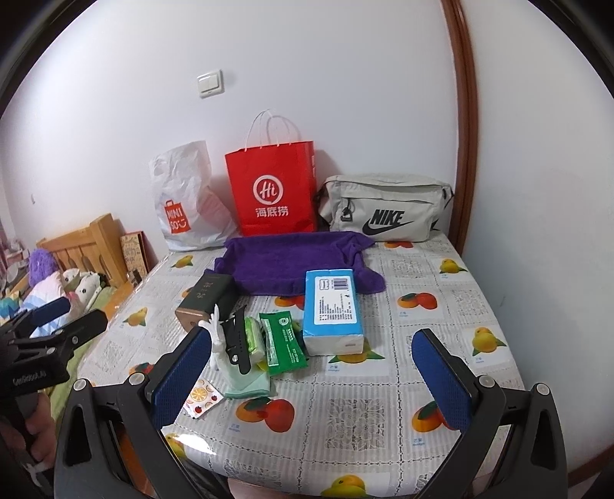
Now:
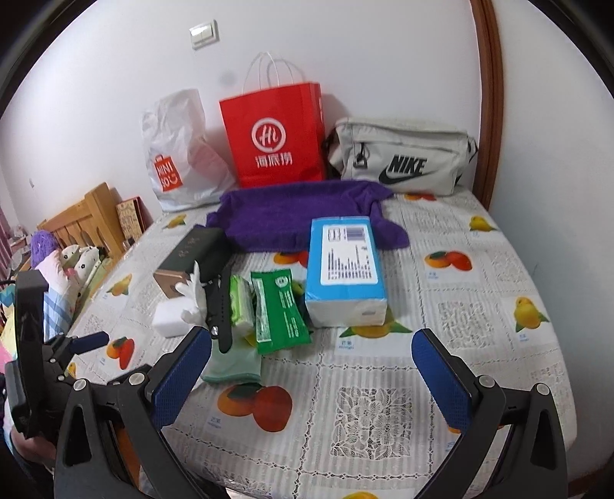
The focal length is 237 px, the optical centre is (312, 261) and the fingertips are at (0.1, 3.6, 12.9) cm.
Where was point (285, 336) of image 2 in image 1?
[289, 362]
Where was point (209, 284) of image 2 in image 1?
[225, 322]
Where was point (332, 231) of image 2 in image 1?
[322, 282]
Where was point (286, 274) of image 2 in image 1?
[287, 315]
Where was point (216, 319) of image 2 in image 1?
[235, 350]
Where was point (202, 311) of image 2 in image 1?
[223, 343]
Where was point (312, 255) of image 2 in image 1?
[307, 301]
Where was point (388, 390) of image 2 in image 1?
[366, 400]
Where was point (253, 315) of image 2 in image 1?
[264, 347]
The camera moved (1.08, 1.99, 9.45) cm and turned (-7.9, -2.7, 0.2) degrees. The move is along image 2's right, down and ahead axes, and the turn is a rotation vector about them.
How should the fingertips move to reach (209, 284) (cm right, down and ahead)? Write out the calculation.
Match in image 1: (225, 322)
Lens distortion: small
Corrected for the turn = (225, 322) rotated by (7.9, 2.7, -0.2) degrees = (240, 288)
Parallax in x = 240 − 209 = 31 px
Pixels from centre = 240 − 312 = -72 px
Depth = (focal length × move right − pixels from centre × move ahead) ÷ parallax = (237 × 1.08 − (-72) × 9.45) ÷ 31 = (255.96 − (-680.4)) ÷ 31 = 936.36 ÷ 31 = 30.2 cm
Right of the camera ≈ -14.1 cm
Down from the camera ≈ 3.1 cm
Offset = (right, down, depth) − fingertips = (-14.1, 3.1, 30.2) − (0.1, 3.6, 12.9) = (-14.2, -0.5, 17.3) cm
Between the fingers? no
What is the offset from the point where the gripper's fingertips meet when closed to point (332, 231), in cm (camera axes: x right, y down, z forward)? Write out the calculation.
Match in image 1: (322, 282)
Lens distortion: small
Corrected for the turn = (322, 282) rotated by (7.9, 2.7, -0.2) degrees = (333, 249)
Parallax in y = 249 − 231 = 18 px
Pixels from centre = 249 − 261 = -12 px
Depth = (focal length × move down − pixels from centre × move ahead) ÷ parallax = (237 × 1.99 − (-12) × 9.45) ÷ 18 = (471.63 − (-113.4)) ÷ 18 = 585.03 ÷ 18 = 32.5 cm
Right of the camera = (x − centre x) × depth ÷ focal length = (332 − 312) × 32.5 ÷ 237 = 2.7 cm
Down from the camera = (y − centre y) × depth ÷ focal length = (231 − 261) × 32.5 ÷ 237 = -4.1 cm
Offset = (right, down, depth) − fingertips = (2.7, -4.1, 32.5) − (0.1, 3.6, 12.9) = (2.6, -7.7, 19.6) cm
Between the fingers? no
